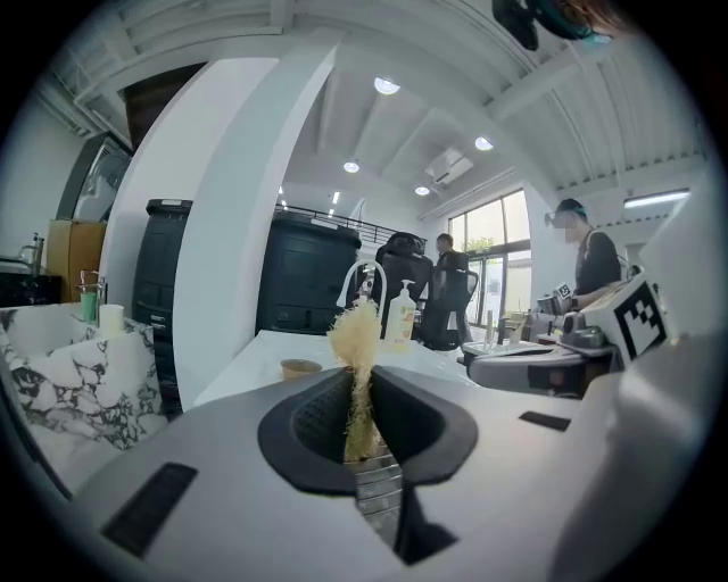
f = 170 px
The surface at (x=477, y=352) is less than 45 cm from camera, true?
No.
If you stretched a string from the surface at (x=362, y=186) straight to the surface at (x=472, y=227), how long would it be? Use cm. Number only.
425.9
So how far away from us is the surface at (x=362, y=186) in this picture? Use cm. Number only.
566.6
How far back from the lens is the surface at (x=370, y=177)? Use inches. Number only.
224.2
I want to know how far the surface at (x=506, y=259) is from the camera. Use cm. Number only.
412.5
